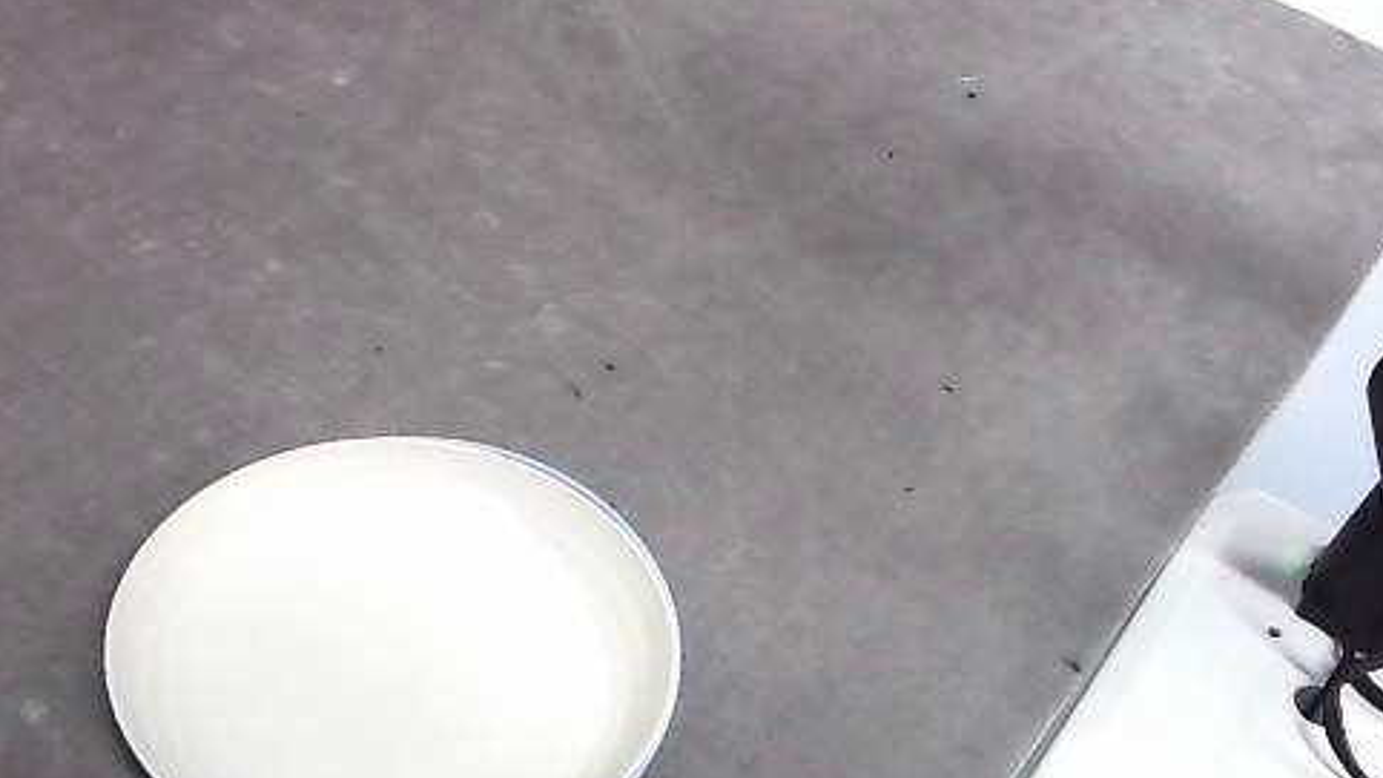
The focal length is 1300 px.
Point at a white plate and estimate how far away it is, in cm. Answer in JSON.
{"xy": [397, 650], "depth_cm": 50.3}
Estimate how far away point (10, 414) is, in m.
0.552
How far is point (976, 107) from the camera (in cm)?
78.3
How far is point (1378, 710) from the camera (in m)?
0.539
